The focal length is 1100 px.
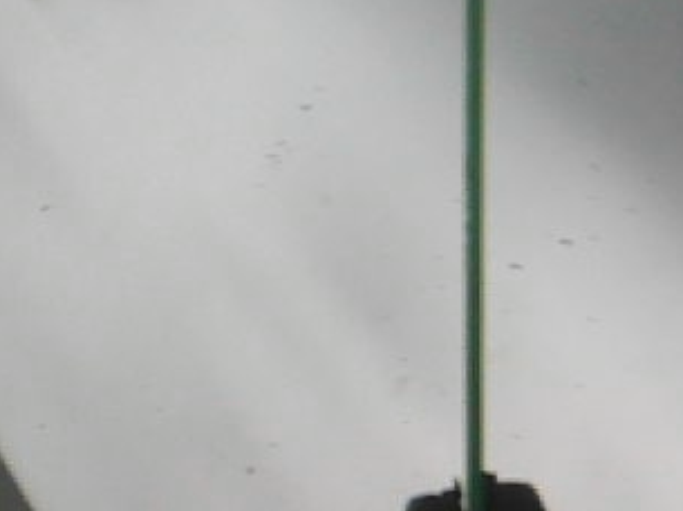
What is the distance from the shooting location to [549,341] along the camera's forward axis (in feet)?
0.872

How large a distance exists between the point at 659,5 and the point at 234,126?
0.128 m

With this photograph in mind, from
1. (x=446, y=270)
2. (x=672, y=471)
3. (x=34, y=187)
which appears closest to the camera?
(x=672, y=471)

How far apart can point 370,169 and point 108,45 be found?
11.0 centimetres

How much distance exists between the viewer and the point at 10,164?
1.223 ft

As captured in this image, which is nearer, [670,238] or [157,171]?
[670,238]

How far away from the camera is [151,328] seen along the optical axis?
329mm

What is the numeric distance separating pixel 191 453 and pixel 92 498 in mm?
35

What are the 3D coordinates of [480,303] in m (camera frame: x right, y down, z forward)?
(0.033, 0.012, 0.263)

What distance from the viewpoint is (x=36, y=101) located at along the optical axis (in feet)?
1.226

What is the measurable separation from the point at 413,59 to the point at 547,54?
0.130 feet

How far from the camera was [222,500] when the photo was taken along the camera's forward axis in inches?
11.92

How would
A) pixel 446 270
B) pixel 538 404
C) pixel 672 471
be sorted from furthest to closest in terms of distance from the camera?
pixel 446 270 → pixel 538 404 → pixel 672 471

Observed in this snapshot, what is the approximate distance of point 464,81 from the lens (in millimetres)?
295

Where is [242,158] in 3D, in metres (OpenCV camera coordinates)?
(-0.028, -0.028, 0.326)

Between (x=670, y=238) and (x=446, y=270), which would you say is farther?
(x=446, y=270)

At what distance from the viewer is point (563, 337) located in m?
0.264

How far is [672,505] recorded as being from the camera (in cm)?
24.2

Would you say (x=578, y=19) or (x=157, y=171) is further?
(x=157, y=171)

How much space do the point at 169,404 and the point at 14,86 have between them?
5.10 inches

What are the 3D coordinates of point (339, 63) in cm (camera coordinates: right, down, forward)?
(0.0, -5.5, 31.7)

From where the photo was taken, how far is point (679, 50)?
0.266 metres

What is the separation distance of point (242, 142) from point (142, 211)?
0.039 m
